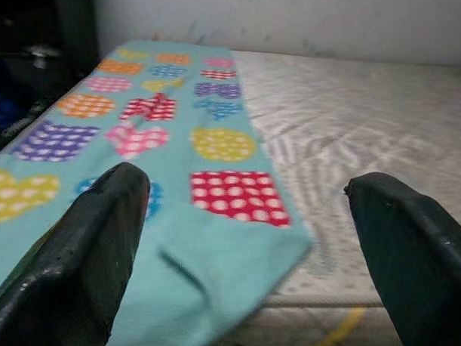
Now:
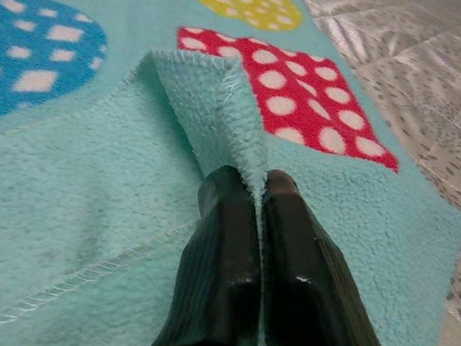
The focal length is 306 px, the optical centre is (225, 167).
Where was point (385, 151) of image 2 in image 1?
[288, 215]
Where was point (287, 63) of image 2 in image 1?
[243, 179]
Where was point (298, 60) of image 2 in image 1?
[250, 176]
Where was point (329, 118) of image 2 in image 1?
[261, 204]
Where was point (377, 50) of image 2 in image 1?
[303, 154]
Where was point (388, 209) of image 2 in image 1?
[275, 239]
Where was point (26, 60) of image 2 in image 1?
hidden
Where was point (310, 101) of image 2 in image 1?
[252, 198]
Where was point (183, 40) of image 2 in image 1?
[192, 180]
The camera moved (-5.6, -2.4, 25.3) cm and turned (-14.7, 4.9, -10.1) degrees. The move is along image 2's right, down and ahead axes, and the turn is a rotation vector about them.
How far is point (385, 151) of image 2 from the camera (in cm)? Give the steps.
Same point in image 1: (288, 215)
Lens distortion: small
With the camera's turn undone = (288, 215) rotated by (14.7, -4.9, 10.1) degrees = (258, 144)
Disparity in x = 258 - 385 = -127 px
Pixels from centre = 258 - 225 = 33 px
Depth = (focal length * move right - pixels from centre * move ahead) / disparity = (306 * (-5.6) - 33 * 25.3) / (-127) = (-1713.6 - 834.9) / (-127) = -2548.5 / (-127) = 20.1 cm
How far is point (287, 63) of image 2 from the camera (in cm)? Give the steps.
Same point in image 1: (243, 179)
Lens distortion: small
With the camera's turn undone = (243, 179) rotated by (14.7, -4.9, 10.1) degrees = (222, 101)
Disparity in x = 222 - 287 = -65 px
Pixels from centre = 222 - 225 = -3 px
Depth = (focal length * move right - pixels from centre * move ahead) / disparity = (306 * (-5.6) - (-3) * 25.3) / (-65) = (-1713.6 - (-75.9)) / (-65) = -1637.7 / (-65) = 25.2 cm
